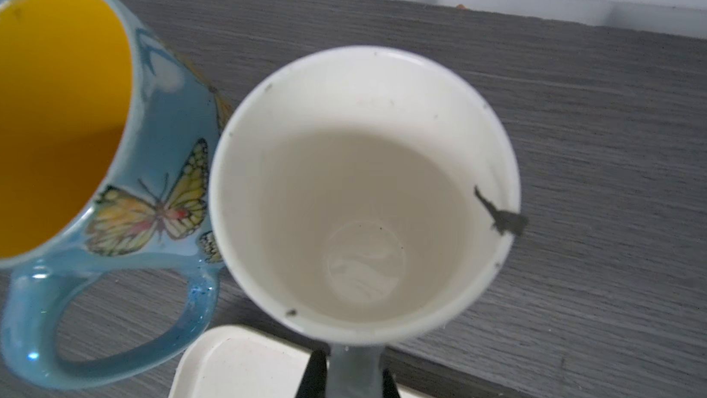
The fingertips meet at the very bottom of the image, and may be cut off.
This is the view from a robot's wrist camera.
What planar nudge makes the fingers point straight at the blue butterfly-print mug located at <49, 58>? No need to be exact.

Left 11 centimeters; up 9 centimeters

Do we move right or left to line up with the cream plastic tray located at <238, 376>?

Left

Depth of the cream plastic tray located at <238, 376> from the viewer? No need to be exact.

About 18 centimeters

What's the remaining forward stroke to the blue butterfly-print mug located at <49, 58>? No need to be exact.

About 5 centimeters

